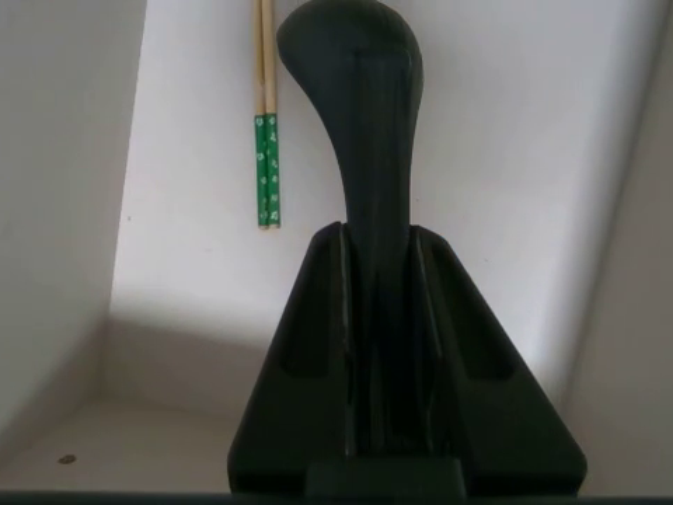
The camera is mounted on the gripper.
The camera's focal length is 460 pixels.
does the pale drawer floor seen at <501, 211> exceed 480 millimetres in distance from the camera
(yes/no)
Answer: no
The spot at pixel <617, 274> and the chopsticks seen at <265, 126>: distance?
Answer: 244 millimetres
How far is the chopsticks seen at <265, 126> from me, looking through this camera?
Answer: 303 millimetres
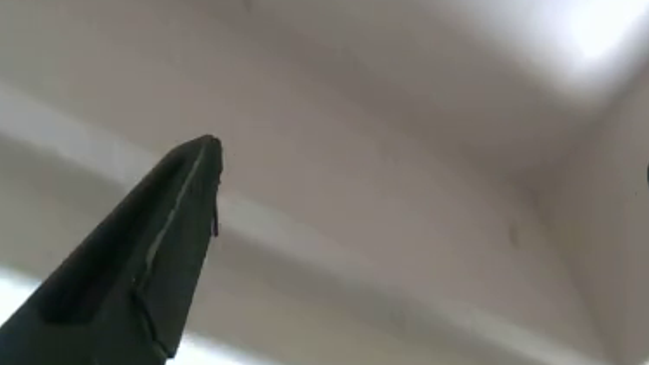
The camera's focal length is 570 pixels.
does the spot at pixel <559, 203> exceed 400 millimetres in distance from the camera
(yes/no)
Answer: no
The spot at pixel <589, 96> and the drawer seen at <575, 106>: distance?
Answer: 9 millimetres
How far is the spot at pixel <104, 355> from me, looking through this camera?
Answer: 79 millimetres
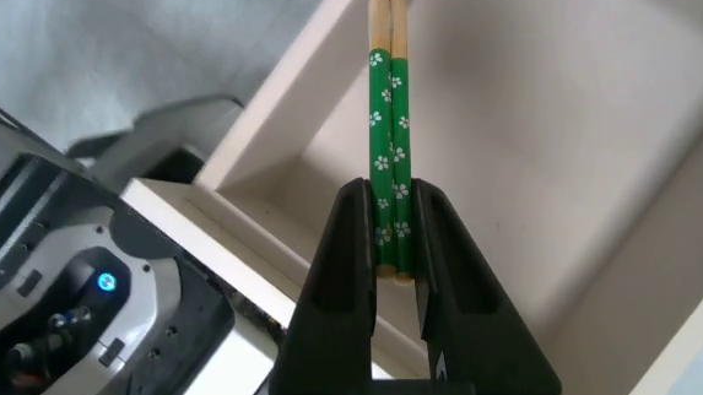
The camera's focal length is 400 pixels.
does the chopsticks seen at <387, 92> exceed 300 millimetres in distance from the camera
(yes/no)
Answer: no
The spot at pixel <351, 171> and the spot at pixel <620, 50>: distance?
Answer: 318 millimetres
How far is the spot at pixel <165, 125> from me, looking through this camera?
Answer: 630 millimetres
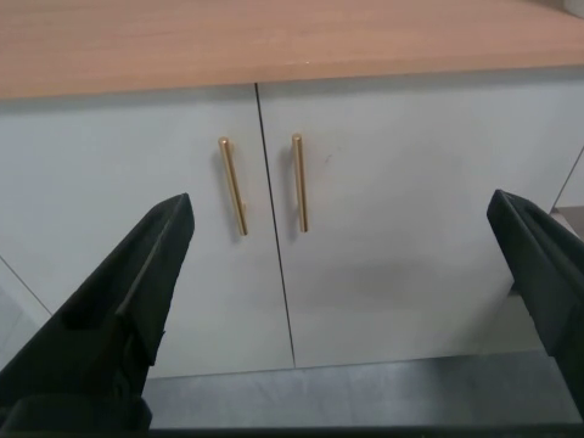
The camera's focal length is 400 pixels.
does the spot at pixel <555, 291> exceed 150 millimetres in distance from the camera
(yes/no)
Answer: no
The spot at pixel <114, 284> and the cabinet doors seen at <413, 267>: distance?
Answer: 595 millimetres
How far is the cabinet doors seen at <413, 267> from me, looking through this camera?
Answer: 634 millimetres
